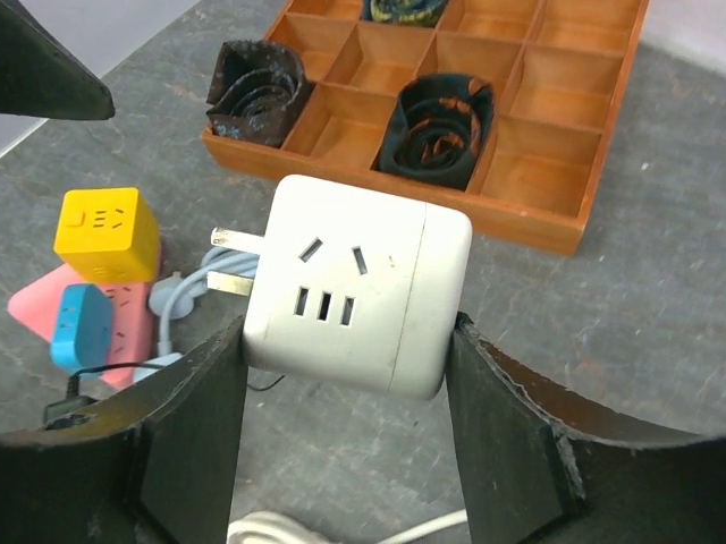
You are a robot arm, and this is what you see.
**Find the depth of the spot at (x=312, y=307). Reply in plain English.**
That's 13.3 centimetres.

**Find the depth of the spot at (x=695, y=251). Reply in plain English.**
That's 37.8 centimetres.

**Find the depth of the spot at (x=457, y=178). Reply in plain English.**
That's 37.8 centimetres.

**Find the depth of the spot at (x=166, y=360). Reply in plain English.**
That's 38.9 centimetres.

